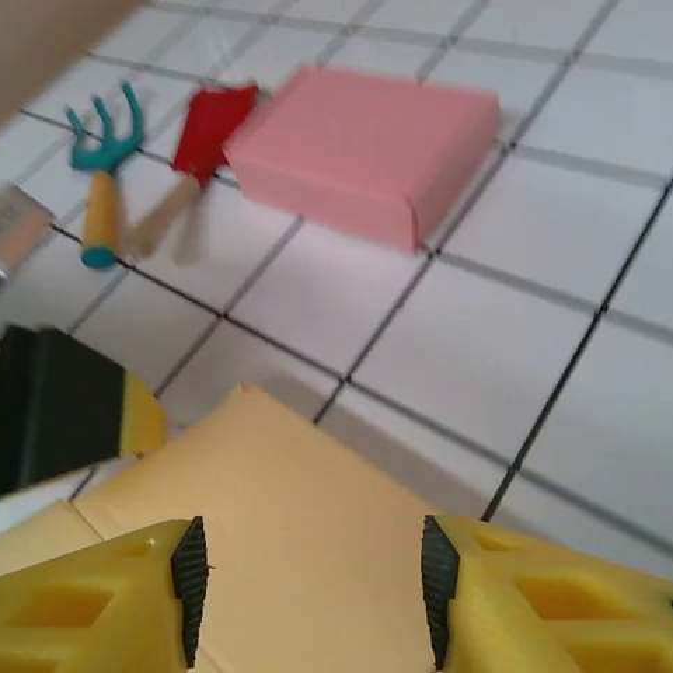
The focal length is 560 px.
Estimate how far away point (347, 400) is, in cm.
30.8
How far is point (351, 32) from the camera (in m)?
0.501
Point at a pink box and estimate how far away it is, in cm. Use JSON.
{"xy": [372, 154], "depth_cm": 34.4}
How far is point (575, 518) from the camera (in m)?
0.246
